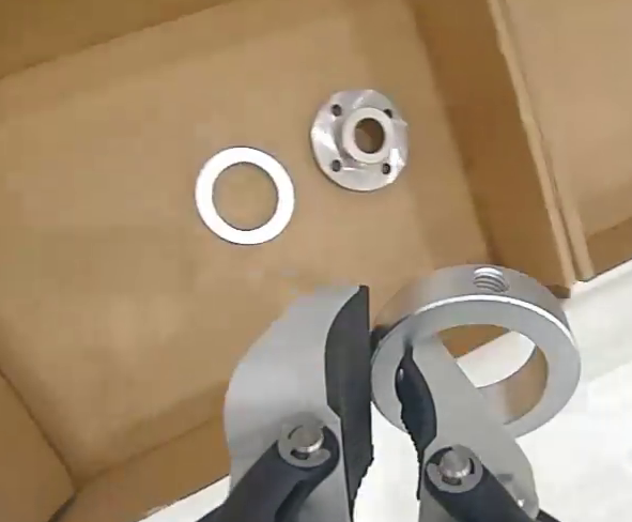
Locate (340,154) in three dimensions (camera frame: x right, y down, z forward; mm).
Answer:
(14, -58, 295)

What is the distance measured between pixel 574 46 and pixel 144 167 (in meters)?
0.28

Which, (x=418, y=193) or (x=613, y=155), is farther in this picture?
(x=613, y=155)

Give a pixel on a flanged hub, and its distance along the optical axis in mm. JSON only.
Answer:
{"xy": [329, 138], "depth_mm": 297}

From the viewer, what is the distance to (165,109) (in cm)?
29.0

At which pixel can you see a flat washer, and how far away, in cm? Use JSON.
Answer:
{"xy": [207, 193], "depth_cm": 28.2}

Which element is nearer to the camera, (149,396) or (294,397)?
(294,397)

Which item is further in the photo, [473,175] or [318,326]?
[473,175]

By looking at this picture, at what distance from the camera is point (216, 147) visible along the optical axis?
29.4 centimetres

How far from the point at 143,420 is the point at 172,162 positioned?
0.469 ft

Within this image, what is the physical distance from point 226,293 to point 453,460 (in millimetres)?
227

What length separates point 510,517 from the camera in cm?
7.3

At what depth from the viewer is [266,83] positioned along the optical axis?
0.979ft

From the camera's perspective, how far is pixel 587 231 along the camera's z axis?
13.33 inches

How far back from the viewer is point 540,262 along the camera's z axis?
0.922 feet

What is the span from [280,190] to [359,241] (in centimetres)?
5.6

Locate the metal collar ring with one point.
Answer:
(453, 304)

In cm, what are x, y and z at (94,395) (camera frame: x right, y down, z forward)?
(-12.1, 7.3, 28.5)

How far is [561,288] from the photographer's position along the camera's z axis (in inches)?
10.63

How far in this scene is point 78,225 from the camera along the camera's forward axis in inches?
11.16
